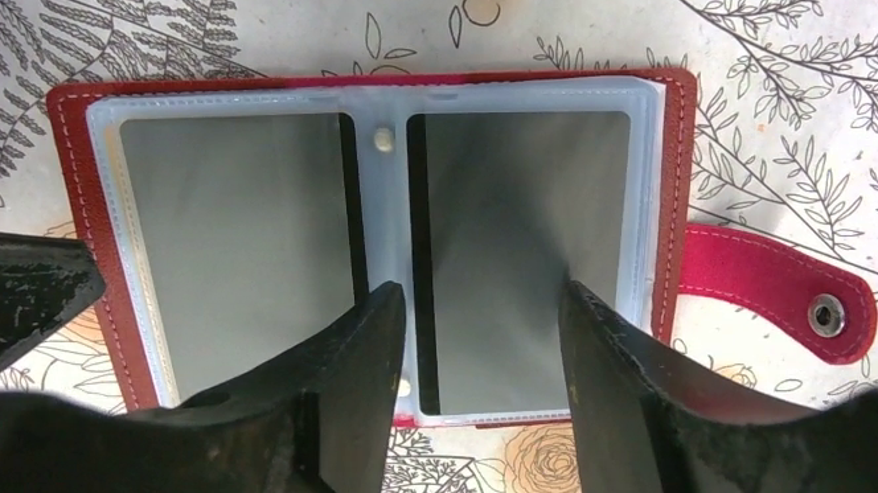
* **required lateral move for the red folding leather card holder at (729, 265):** right
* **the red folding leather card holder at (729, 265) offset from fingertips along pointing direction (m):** 0.01
